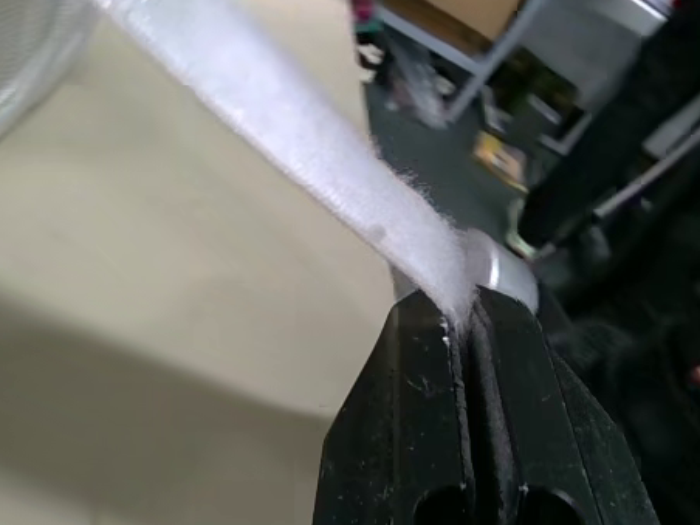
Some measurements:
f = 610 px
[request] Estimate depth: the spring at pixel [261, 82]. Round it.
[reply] This image doesn't seem to have a spring in it.
